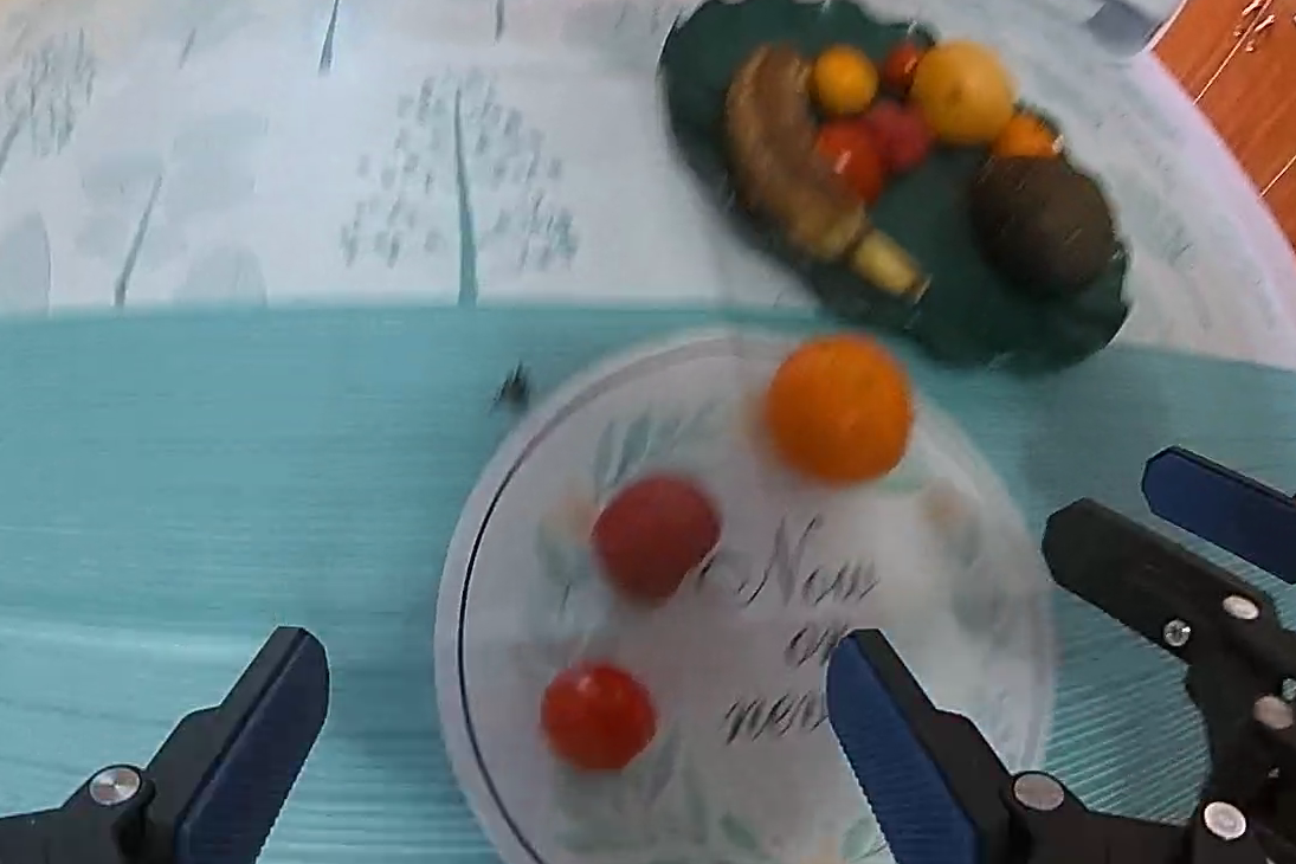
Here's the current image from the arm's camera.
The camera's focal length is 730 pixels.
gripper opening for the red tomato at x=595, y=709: 2.8 cm
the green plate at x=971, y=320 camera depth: 25.5 cm
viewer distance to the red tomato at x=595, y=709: 16.5 cm
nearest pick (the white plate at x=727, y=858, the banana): the white plate
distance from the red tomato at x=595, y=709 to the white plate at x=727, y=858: 6.0 cm
